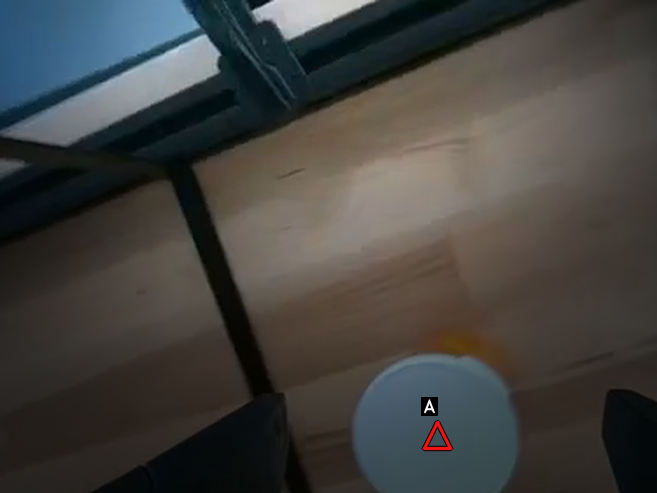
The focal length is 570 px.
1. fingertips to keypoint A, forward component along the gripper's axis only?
Keypoint A: 1.5 inches.
